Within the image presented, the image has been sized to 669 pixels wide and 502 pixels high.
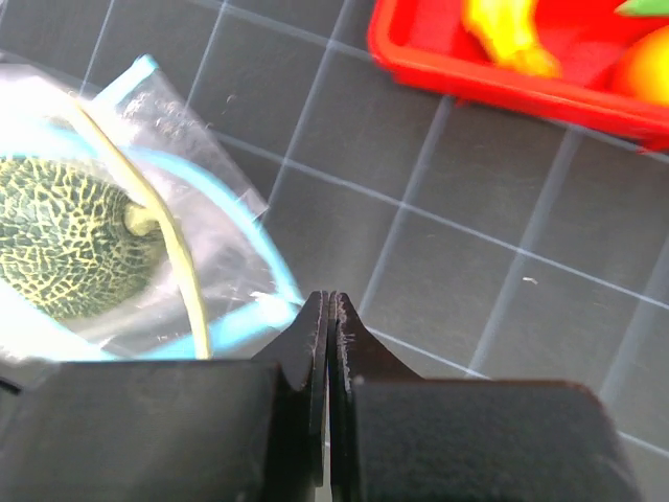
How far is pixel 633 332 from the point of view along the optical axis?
12.84 inches

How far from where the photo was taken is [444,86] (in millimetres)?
310

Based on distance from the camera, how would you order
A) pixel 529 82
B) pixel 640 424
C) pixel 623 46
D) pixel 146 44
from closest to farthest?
pixel 640 424, pixel 529 82, pixel 623 46, pixel 146 44

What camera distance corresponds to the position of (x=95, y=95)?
377mm

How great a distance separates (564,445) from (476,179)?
0.332 m

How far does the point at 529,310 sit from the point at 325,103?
0.245m

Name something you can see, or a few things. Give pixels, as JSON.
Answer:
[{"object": "zipper", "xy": [235, 209]}]

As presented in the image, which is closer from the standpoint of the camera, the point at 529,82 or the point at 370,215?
the point at 529,82

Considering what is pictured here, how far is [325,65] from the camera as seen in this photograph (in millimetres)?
352

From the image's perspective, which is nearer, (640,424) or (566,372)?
(640,424)

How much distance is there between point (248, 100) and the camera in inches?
14.22

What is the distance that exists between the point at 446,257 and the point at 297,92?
0.629 ft

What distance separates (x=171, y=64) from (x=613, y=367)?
0.460m

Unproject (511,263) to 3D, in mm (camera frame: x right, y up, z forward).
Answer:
(145, -10, 337)

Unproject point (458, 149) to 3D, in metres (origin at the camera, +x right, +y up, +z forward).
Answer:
(0.102, 0.084, 0.340)

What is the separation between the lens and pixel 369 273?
1.152 feet

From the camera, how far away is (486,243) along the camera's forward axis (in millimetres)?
339

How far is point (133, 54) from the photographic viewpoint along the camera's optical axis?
14.69 inches
